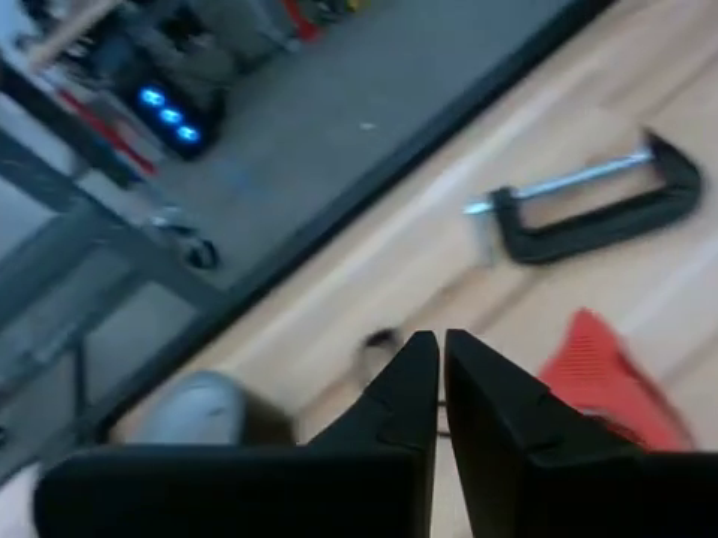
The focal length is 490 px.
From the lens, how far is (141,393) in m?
0.51

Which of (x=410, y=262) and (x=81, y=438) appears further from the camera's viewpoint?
(x=81, y=438)

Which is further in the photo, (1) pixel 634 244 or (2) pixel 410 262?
(2) pixel 410 262

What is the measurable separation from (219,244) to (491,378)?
212.8cm

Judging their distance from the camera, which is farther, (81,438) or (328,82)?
(328,82)

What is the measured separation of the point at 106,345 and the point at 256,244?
29.61 inches

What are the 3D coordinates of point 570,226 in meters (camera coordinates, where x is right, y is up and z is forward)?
(0.164, 0.033, 0.366)

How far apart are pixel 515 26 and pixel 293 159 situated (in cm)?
111.4

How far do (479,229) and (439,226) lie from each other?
0.137 ft

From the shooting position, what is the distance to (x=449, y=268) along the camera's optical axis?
41.8cm

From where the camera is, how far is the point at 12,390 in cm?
139.8

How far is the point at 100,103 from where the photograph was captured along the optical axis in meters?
2.84

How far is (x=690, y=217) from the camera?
0.34 m

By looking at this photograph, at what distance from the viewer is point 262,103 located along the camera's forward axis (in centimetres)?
272.5

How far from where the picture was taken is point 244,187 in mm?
2286

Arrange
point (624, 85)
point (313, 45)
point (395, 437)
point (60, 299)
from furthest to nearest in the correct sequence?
point (313, 45)
point (60, 299)
point (624, 85)
point (395, 437)

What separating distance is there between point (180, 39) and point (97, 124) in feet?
2.27

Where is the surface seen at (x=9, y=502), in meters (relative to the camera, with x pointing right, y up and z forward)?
(-0.356, -0.240, 0.508)

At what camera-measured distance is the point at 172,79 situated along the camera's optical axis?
2.82 metres

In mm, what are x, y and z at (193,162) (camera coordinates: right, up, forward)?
(-901, 586, 2705)

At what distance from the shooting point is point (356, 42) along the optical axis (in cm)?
261.2

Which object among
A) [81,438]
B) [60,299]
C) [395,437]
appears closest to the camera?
[395,437]

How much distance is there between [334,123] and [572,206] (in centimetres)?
197.1
